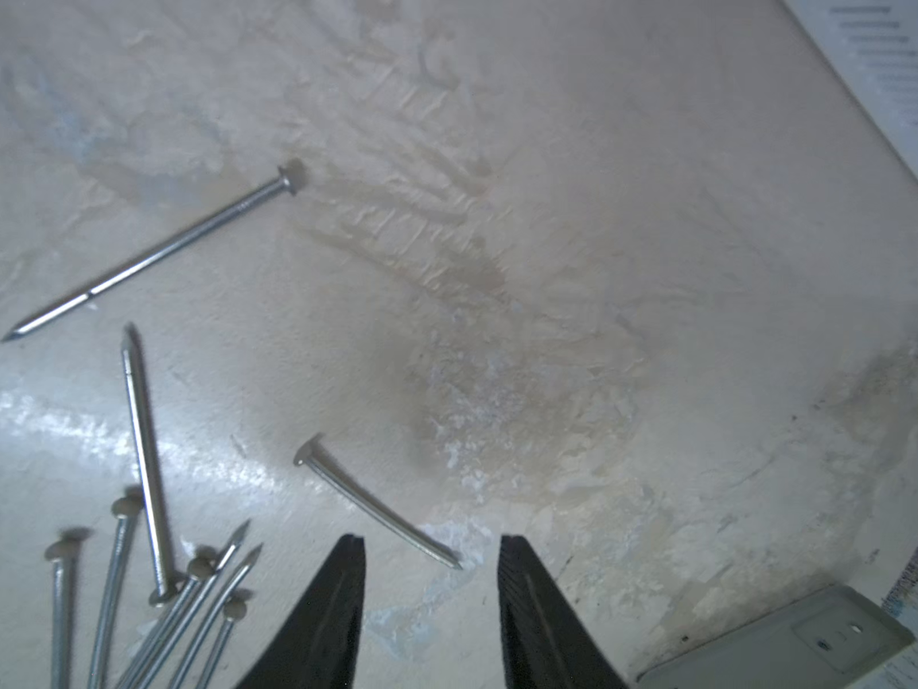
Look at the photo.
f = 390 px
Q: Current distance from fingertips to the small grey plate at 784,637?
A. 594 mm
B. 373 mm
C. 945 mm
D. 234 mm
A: D
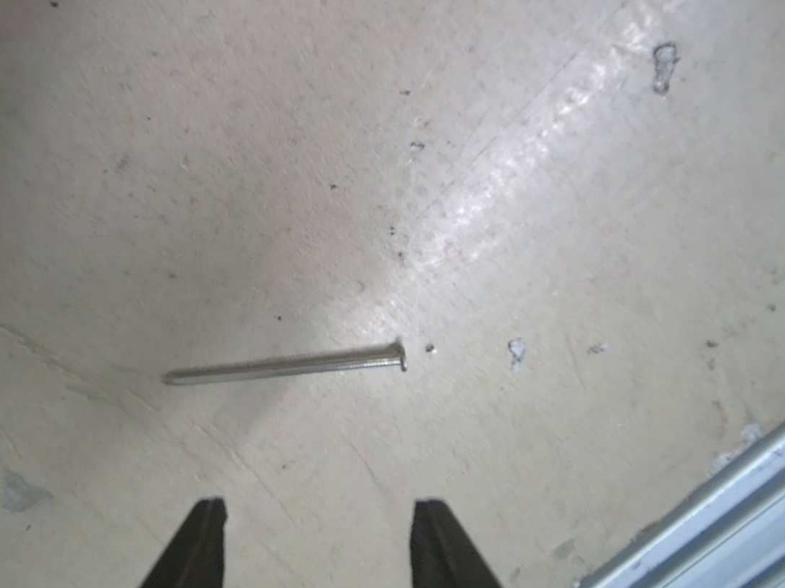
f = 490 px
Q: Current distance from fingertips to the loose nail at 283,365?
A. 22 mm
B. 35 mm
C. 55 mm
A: C
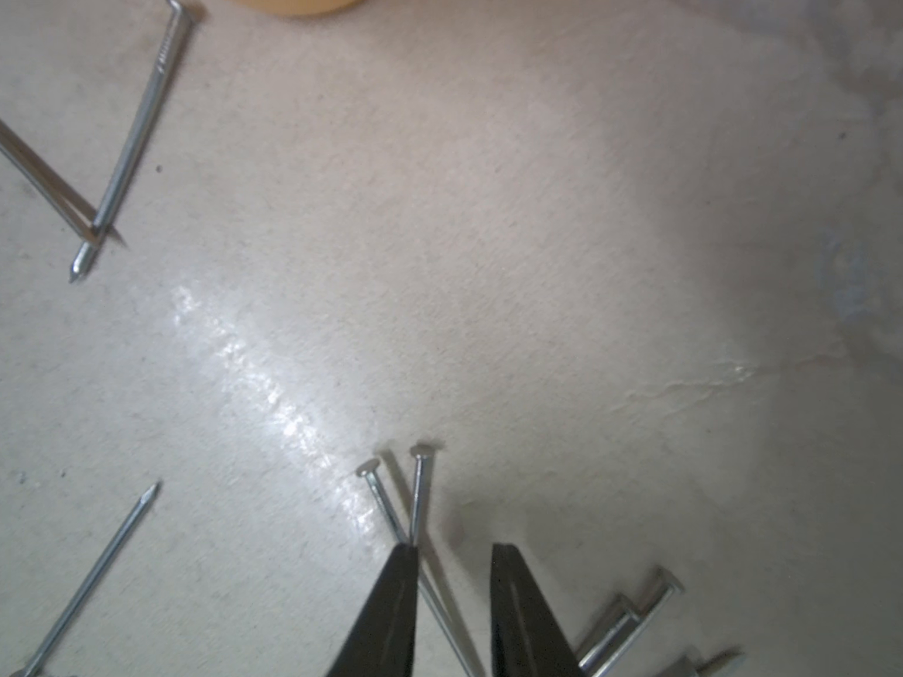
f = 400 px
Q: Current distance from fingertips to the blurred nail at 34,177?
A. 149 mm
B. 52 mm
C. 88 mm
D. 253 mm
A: A
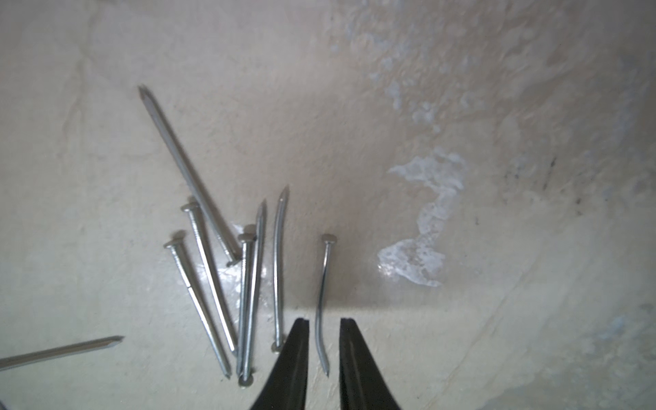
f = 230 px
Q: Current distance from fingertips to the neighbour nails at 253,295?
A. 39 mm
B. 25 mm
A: A
